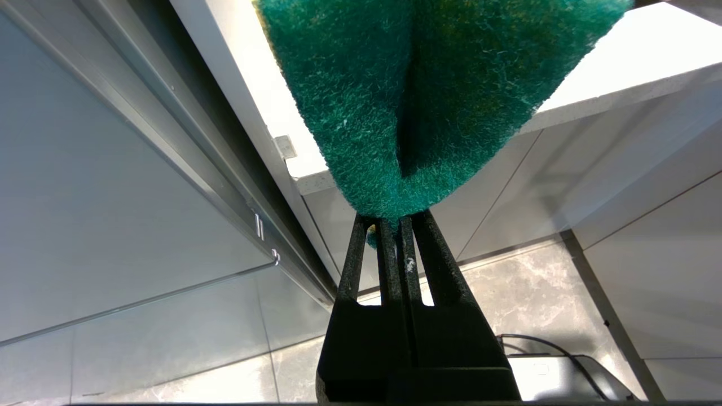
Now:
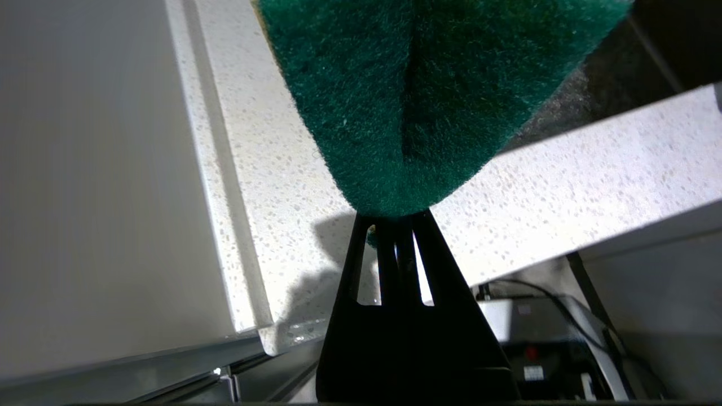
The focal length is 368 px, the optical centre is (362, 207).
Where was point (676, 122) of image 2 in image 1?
[615, 30]
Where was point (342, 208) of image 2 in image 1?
hidden
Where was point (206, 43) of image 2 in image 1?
out of view
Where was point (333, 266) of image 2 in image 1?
hidden
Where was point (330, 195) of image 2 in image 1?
hidden
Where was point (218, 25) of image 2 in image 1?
out of view
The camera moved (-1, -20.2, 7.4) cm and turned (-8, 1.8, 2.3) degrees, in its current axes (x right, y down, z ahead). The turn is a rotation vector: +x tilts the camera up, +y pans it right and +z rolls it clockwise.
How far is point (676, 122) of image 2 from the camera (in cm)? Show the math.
In image 1: (615, 30)
Lens distortion: small
Corrected for the turn = (615, 30) rotated by (8, -1.8, -2.3) degrees = (610, -44)
Parallax in y = -44 - 122 = -166 px
Pixels from centre = -44 - 207 = -251 px
Depth = (focal length * move down - pixels from centre * move ahead) / parallax = (368 * (-20.2) - (-251) * 7.4) / (-166) = (-7433.6 - (-1857.4)) / (-166) = -5576.2 / (-166) = 33.6 cm
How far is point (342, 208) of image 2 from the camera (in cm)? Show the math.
In image 1: hidden, so can't triangulate
Depth: about 32.3 cm
